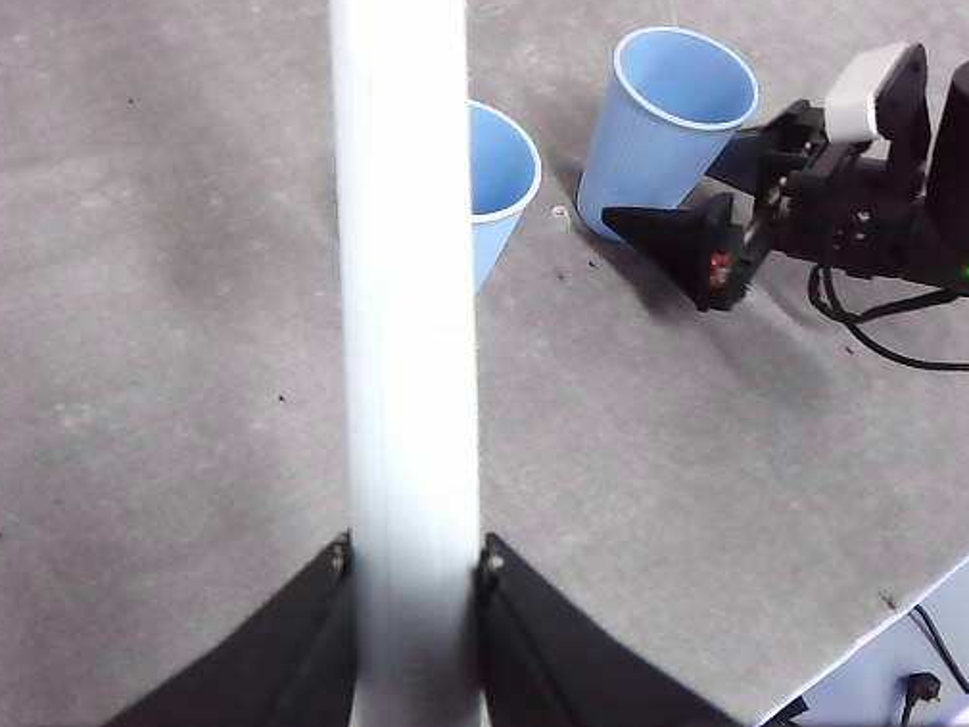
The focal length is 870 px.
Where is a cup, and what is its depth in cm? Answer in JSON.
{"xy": [682, 91], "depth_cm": 51.2}
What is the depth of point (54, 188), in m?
0.50
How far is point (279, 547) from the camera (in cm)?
41.1
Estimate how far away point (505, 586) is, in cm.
11.0
